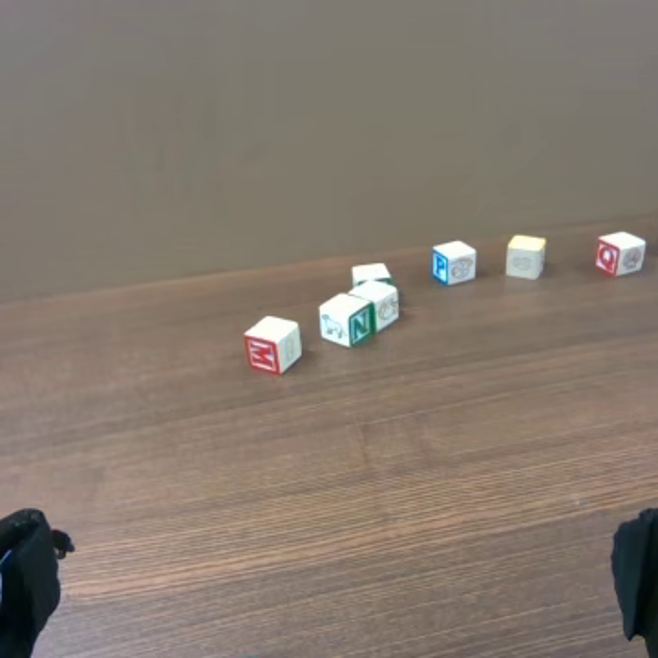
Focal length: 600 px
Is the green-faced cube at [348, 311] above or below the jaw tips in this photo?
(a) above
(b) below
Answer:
a
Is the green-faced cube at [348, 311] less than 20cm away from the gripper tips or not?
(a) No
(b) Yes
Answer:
a
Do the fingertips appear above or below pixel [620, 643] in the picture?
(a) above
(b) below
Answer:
a
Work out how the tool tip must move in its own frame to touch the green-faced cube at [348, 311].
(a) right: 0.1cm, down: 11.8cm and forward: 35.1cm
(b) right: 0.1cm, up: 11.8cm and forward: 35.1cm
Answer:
a
